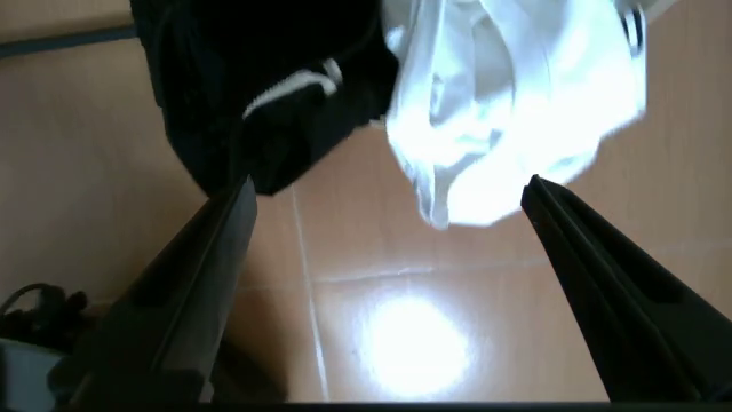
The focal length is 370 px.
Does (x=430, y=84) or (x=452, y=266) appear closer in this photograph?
(x=430, y=84)

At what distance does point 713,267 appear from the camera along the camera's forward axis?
65.0 centimetres

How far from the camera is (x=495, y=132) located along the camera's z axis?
0.295 m

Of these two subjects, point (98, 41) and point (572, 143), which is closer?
point (572, 143)

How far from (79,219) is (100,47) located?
309 mm

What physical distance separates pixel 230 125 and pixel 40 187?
630mm

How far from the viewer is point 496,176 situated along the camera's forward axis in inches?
12.85

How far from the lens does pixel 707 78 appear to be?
582 millimetres

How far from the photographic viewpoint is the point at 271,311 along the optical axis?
700 mm

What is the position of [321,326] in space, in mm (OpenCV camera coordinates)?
(-76, 229, 702)

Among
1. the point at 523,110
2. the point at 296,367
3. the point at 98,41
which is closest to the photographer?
the point at 523,110

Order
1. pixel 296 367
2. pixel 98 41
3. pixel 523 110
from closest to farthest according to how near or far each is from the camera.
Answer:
pixel 523 110 < pixel 98 41 < pixel 296 367

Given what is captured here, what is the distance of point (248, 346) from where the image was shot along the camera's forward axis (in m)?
0.717

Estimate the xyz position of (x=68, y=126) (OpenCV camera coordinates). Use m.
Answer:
(-0.517, -0.138, 0.651)

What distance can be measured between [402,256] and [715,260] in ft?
1.804

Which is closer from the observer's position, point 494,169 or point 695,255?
point 494,169

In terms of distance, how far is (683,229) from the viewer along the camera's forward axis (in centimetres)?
63.8

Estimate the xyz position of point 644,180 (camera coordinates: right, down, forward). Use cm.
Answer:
(47.5, -4.1, 62.2)

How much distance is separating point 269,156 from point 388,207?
36.8 centimetres

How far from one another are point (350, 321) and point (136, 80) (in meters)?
0.562

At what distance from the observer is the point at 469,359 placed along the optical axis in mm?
703

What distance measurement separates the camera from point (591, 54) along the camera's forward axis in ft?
0.830

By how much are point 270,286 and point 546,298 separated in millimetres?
505
